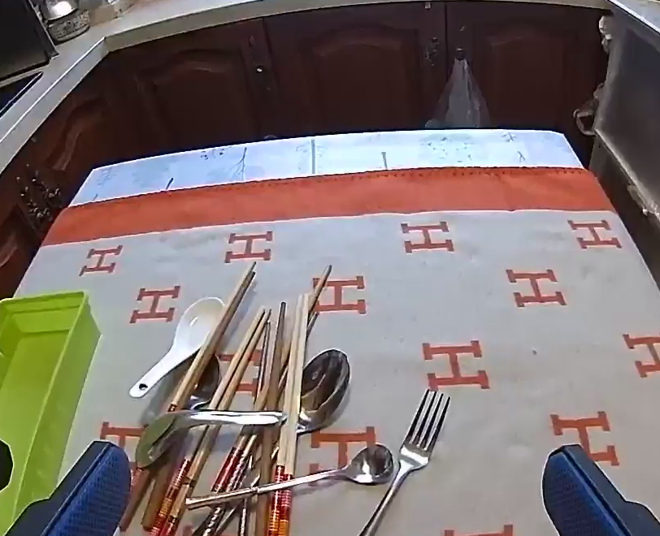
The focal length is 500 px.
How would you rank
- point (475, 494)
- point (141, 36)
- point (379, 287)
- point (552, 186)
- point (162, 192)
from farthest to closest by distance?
point (141, 36), point (162, 192), point (552, 186), point (379, 287), point (475, 494)

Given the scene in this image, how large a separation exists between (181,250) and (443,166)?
313mm

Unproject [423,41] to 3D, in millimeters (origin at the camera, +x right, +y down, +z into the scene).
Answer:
(194, -481, 961)

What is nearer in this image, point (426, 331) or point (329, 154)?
point (426, 331)

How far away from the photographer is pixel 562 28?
0.912 metres

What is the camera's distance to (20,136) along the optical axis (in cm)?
65.9

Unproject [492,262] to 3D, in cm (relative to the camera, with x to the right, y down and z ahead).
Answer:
(15.0, -0.6, 44.5)

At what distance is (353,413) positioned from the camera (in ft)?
1.162

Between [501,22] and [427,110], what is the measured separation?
26.5 cm

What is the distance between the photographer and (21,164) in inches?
26.93

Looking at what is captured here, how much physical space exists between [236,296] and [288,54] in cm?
73.8

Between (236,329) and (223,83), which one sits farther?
(223,83)

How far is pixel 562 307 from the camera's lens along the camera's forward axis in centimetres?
39.9

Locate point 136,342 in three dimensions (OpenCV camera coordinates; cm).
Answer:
(-17.8, 6.6, 42.9)

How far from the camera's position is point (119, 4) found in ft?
3.529

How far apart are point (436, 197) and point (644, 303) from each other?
0.791 feet

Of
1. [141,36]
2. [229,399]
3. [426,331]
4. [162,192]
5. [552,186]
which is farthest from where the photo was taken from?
[141,36]

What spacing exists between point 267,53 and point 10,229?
62.1cm

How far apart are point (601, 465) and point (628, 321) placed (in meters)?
0.143

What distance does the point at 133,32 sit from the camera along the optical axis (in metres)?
0.928

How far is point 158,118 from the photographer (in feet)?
3.548

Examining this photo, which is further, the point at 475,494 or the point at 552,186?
the point at 552,186

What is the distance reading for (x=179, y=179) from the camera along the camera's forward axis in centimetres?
61.9
